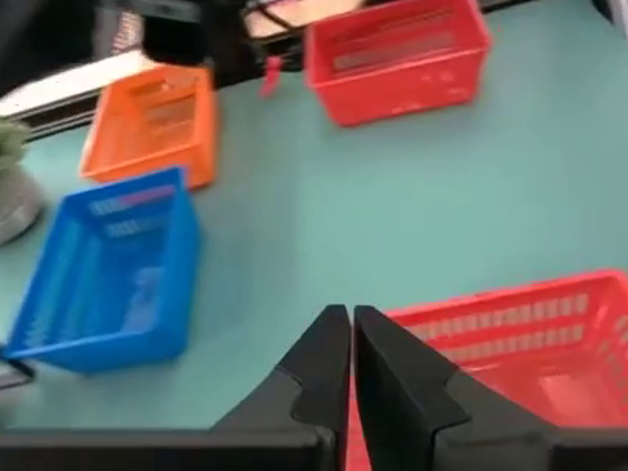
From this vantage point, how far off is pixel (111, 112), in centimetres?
Around 49.7 centimetres.
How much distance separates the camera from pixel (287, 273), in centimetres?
Around 37.1 centimetres.
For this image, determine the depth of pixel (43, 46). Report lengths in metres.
Around 0.218 metres.
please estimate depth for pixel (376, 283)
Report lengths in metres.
Around 0.346 metres.
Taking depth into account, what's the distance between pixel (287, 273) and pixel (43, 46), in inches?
Around 8.5 inches.
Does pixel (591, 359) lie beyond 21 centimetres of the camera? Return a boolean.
True
